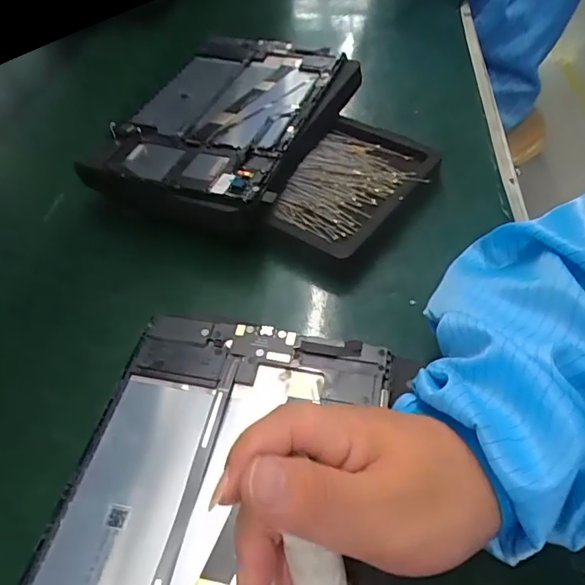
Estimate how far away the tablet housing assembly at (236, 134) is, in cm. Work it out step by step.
Edge pixels: (76, 172), (360, 68)
Actual span ≈ 26.4 cm
Span in pixels = √((360 − 76)² + (172 − 68)²) = 302 px
Focal length ≈ 500 px
Depth = focal length × actual span ÷ span in pixels = 500 × 26.4 ÷ 302 = 43.7 cm
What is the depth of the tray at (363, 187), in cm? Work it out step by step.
Edge pixels: (388, 130), (318, 249)
Actual span ≈ 11.2 cm
Span in pixels = √((388 − 318)² + (249 − 130)²) = 138 px
Depth = focal length × actual span ÷ span in pixels = 500 × 11.2 ÷ 138 = 40.6 cm
